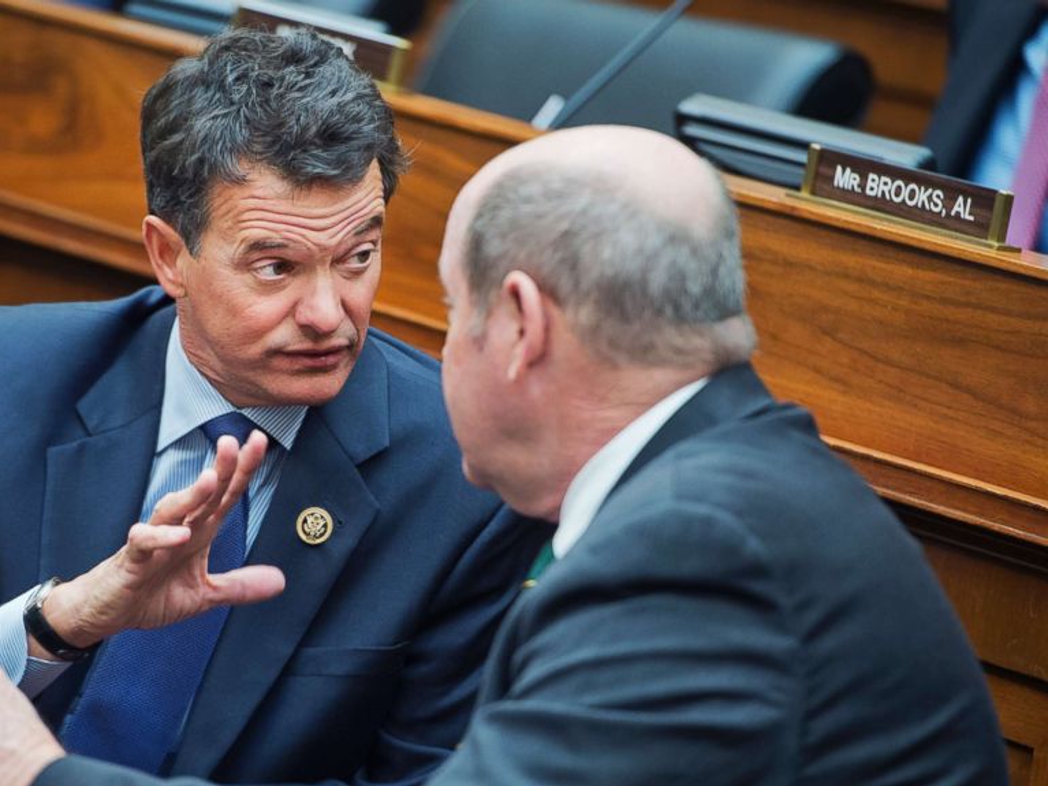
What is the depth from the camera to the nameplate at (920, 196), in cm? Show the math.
Edges: (805, 167), (1008, 222)
Actual size across the view: about 17.7 cm
Size in pixels = sqrt((1008 - 805)^2 + (222 - 167)^2) = 210 px
Focal length: about 6320 px
Depth = focal length * actual size / size in pixels = 6320 * 17.7 / 210 = 532.7 cm
